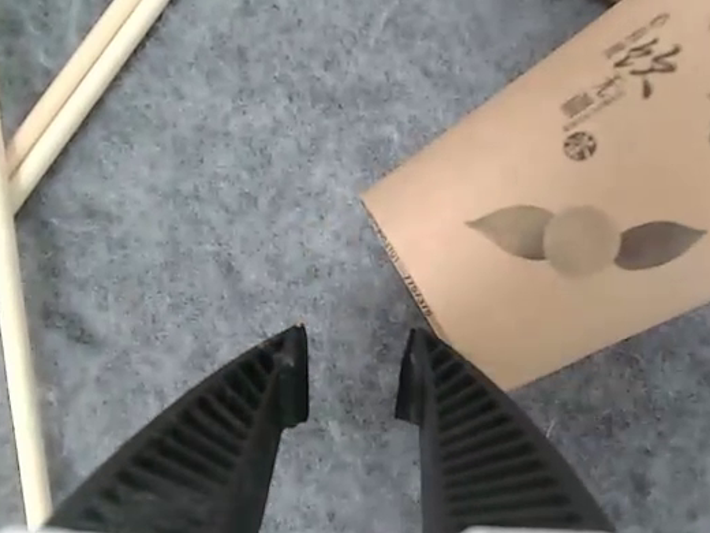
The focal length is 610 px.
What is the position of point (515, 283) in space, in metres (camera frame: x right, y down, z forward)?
(0.030, 0.003, 0.114)

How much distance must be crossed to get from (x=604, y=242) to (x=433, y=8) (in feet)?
0.320

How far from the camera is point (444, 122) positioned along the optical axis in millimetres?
171

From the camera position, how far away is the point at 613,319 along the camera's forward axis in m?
0.116

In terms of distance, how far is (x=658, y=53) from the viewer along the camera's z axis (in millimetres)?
108

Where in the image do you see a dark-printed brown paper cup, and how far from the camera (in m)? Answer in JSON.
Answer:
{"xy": [587, 238], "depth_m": 0.110}

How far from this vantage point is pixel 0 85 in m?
0.165

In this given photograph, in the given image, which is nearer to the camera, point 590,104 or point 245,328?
point 590,104

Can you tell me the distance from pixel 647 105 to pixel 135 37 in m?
0.130

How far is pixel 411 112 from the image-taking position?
0.562 feet

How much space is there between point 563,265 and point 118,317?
0.111 metres

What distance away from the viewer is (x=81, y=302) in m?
0.160

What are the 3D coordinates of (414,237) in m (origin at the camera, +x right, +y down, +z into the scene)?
(0.011, -0.006, 0.118)

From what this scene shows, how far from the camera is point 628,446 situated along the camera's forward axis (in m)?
0.163

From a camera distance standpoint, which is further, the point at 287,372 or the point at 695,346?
the point at 695,346

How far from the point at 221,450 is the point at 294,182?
0.089 m

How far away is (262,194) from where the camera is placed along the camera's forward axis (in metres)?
0.166
